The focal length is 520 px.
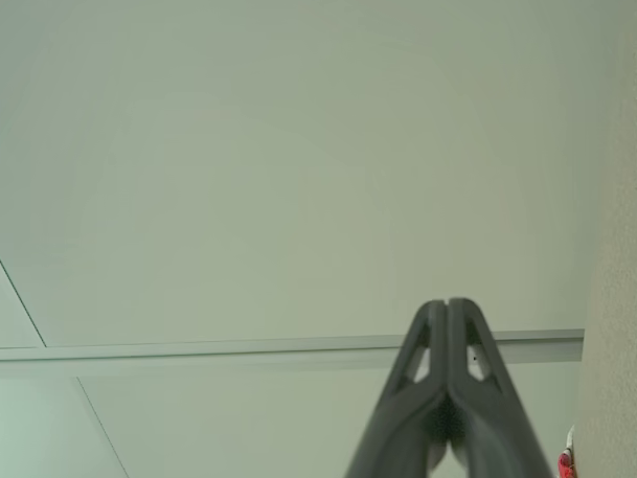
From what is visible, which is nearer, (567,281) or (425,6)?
(425,6)

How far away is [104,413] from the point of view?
817mm

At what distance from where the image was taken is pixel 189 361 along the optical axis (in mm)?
736

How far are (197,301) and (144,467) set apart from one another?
0.35 m

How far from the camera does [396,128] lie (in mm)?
533

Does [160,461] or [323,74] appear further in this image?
[160,461]

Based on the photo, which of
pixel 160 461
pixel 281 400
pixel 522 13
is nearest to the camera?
pixel 522 13

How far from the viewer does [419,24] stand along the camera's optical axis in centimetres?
49.3

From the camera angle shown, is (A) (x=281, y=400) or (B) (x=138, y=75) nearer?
(B) (x=138, y=75)

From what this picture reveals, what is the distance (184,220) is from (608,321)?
472 mm

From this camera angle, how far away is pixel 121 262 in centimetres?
68.0

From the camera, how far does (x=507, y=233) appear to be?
22.50 inches

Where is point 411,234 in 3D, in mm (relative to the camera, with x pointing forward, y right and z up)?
(574, 105, 5)

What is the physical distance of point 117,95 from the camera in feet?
1.91

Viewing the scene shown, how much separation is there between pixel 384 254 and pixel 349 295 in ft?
0.23

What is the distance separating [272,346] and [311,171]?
0.836 feet

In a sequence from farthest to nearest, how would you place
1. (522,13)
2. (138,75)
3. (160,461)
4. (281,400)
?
(160,461) → (281,400) → (138,75) → (522,13)

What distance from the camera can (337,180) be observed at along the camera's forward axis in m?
0.57

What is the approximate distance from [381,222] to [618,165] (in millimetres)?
296

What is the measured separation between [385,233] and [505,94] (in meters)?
0.20

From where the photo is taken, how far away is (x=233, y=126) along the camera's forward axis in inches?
22.42

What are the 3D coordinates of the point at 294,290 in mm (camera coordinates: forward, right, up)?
(643, -26, -62)

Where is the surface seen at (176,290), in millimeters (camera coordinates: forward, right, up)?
(684, -169, -64)
